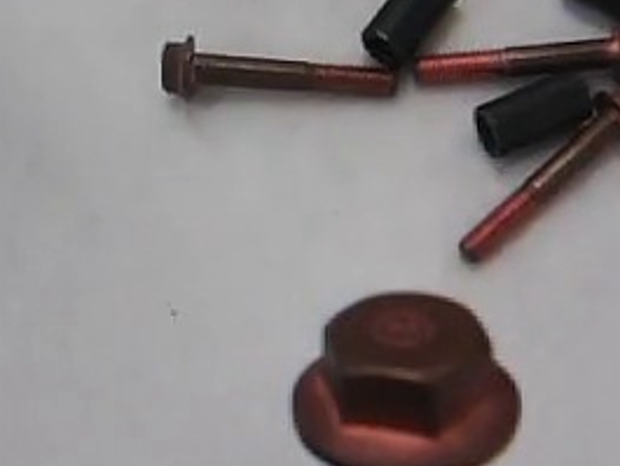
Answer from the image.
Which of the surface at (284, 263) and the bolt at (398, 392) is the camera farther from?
The surface at (284, 263)
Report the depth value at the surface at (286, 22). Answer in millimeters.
380 mm
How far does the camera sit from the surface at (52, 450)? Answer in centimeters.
34.2 cm
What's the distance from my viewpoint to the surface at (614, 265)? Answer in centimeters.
35.4 cm
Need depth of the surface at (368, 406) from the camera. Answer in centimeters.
9.1 cm
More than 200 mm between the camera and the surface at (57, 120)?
Yes
